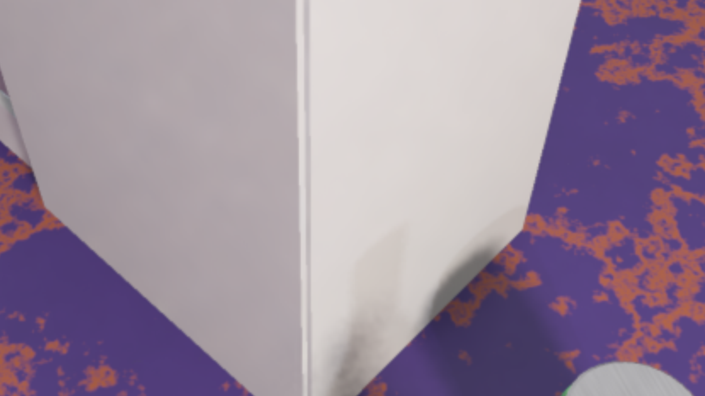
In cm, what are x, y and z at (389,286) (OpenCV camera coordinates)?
(2.3, 5.5, 66.9)

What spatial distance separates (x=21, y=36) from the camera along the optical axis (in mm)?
638

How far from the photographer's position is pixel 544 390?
75.2 cm

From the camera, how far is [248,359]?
70.2cm

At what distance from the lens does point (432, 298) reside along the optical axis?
0.753 meters

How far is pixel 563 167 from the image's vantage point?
0.871 meters

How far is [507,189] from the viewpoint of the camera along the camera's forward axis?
745 millimetres

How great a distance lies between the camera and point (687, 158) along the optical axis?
0.880 meters

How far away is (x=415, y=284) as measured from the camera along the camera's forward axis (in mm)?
707

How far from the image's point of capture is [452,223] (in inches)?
27.37

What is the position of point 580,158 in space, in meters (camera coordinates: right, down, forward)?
(0.183, -0.033, 0.877)
